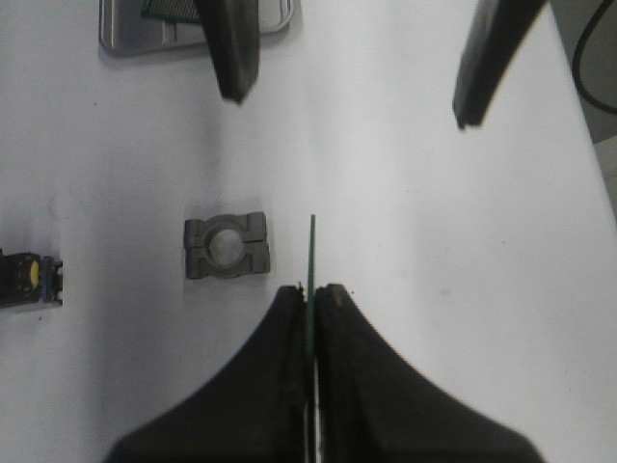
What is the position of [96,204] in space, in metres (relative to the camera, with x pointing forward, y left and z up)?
(0.328, 0.147, 0.004)

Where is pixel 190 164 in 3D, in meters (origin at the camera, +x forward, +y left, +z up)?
(0.330, 0.083, 0.032)

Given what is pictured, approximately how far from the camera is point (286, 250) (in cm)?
30.6

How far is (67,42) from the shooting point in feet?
1.205

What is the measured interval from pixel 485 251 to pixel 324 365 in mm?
220

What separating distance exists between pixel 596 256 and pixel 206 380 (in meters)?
0.247

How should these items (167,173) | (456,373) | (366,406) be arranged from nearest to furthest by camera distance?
(366,406)
(456,373)
(167,173)

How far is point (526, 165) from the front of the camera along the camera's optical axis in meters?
0.306

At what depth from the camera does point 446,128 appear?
318 millimetres

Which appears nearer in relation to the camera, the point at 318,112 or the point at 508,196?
the point at 508,196

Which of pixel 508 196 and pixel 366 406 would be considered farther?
pixel 508 196

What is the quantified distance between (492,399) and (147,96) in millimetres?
302

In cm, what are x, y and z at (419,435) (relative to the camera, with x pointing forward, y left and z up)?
(5.8, -1.3, -2.7)

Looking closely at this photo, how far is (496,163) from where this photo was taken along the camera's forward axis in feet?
1.011

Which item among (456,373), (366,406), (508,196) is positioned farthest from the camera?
(508,196)

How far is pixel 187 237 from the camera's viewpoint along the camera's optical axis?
30.4 cm

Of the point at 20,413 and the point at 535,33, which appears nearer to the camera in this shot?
the point at 20,413

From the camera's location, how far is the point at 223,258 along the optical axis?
1.005 feet

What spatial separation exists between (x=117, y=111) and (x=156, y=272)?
125 mm

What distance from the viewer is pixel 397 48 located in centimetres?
33.8

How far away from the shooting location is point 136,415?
0.287 m

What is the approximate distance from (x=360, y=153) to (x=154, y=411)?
206mm

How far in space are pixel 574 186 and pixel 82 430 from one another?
33.8 cm
